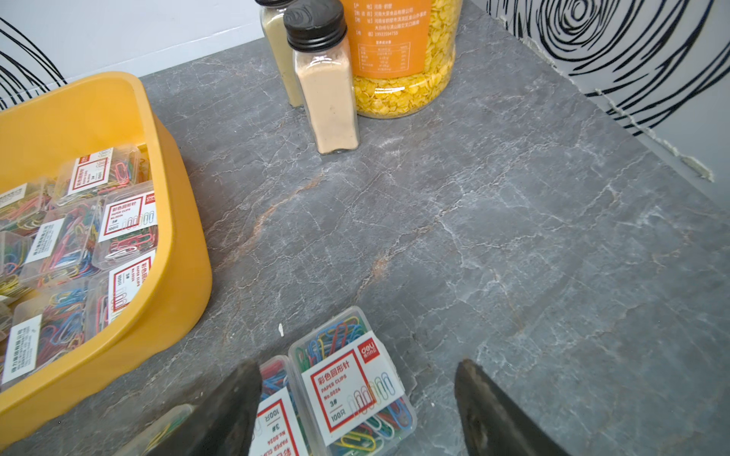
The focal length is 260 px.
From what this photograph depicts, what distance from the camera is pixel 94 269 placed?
0.198m

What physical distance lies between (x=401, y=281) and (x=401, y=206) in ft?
0.203

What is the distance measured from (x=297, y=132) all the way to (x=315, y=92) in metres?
0.083

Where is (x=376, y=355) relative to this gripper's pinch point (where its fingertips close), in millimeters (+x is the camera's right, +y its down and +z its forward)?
(10, 19, 53)

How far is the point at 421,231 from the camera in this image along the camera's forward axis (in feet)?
0.684

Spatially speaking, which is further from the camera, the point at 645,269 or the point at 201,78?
the point at 201,78

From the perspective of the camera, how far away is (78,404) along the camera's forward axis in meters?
0.177

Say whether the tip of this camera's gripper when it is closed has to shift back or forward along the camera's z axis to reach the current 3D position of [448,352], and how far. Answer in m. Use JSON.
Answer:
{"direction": "forward", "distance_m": 0.073}

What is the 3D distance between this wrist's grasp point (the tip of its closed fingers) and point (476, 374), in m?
0.040

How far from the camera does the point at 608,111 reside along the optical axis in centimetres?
29.7

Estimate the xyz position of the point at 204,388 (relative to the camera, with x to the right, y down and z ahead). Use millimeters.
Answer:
(-104, 103, 174)

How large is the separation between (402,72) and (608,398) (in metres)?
0.255

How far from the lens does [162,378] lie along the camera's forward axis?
0.180 meters

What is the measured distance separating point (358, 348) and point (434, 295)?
0.068 meters

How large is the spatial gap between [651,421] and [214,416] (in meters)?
0.222

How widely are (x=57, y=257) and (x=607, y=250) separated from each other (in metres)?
0.419

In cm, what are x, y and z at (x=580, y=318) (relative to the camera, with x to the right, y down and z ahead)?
(14.7, 5.6, 16.9)

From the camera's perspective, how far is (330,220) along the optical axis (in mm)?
222

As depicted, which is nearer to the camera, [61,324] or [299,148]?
[61,324]

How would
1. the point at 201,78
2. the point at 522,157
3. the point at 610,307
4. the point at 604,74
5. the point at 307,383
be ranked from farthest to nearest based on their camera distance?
1. the point at 201,78
2. the point at 604,74
3. the point at 522,157
4. the point at 610,307
5. the point at 307,383

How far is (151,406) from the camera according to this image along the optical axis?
17.2 centimetres

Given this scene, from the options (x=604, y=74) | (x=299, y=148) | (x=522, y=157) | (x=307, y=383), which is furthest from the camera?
(x=604, y=74)

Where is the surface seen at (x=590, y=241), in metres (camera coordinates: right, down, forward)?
(0.174, 0.010, 0.191)

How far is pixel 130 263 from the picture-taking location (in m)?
0.188

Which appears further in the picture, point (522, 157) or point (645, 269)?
point (522, 157)

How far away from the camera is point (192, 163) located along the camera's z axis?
0.270m

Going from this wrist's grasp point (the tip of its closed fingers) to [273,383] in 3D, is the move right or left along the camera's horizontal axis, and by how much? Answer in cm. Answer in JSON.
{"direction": "left", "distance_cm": 5.0}
